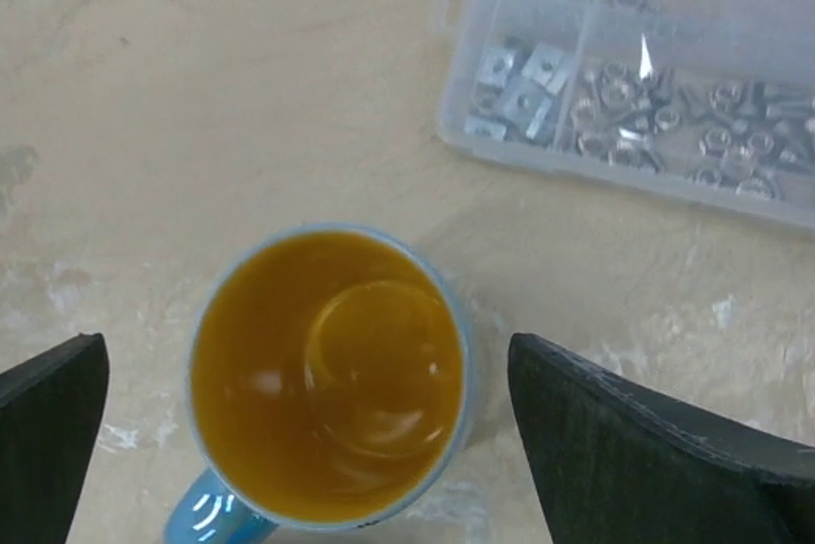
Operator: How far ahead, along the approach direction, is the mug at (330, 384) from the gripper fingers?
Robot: 5 centimetres from the fingertips.
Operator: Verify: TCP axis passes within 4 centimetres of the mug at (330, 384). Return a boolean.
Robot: false
